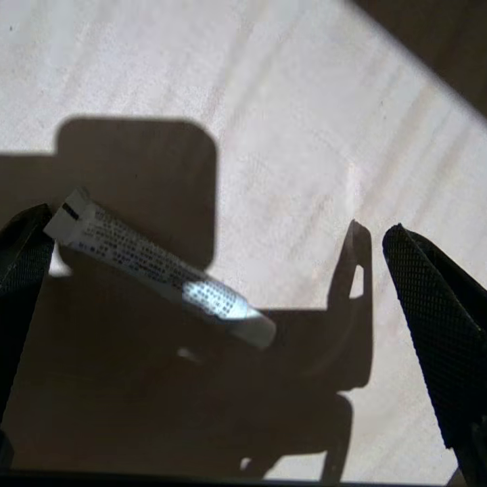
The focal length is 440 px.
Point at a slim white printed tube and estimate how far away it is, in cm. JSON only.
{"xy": [161, 277], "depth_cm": 13.3}
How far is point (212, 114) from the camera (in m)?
0.13
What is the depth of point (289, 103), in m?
0.14
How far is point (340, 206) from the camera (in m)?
0.14
